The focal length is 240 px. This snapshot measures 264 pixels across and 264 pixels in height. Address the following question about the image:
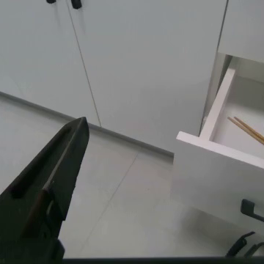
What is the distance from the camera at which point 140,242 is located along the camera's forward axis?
2.405 feet

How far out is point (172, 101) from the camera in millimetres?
648

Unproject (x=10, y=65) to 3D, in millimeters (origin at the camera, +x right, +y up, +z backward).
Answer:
(-414, 228, -889)

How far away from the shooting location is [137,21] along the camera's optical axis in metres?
0.529

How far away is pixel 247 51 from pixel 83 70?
45.5cm

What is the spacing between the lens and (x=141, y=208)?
799 millimetres

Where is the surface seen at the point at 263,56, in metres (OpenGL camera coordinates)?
(0.251, 0.146, -0.444)

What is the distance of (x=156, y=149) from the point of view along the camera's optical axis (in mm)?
915

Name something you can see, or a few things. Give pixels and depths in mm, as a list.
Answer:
- chopsticks (248, 132): 551 mm
- floor (15, 125): 1068 mm
- cabinet doors (139, 50): 582 mm

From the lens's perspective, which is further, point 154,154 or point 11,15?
point 154,154

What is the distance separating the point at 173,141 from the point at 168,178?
15.8 centimetres

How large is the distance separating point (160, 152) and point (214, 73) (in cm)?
44.6

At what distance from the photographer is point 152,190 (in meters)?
0.833

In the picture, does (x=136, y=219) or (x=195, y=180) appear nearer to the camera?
(x=195, y=180)

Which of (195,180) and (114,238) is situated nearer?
(195,180)

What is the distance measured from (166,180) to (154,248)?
227mm

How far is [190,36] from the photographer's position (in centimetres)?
49.4

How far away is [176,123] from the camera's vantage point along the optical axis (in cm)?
70.1
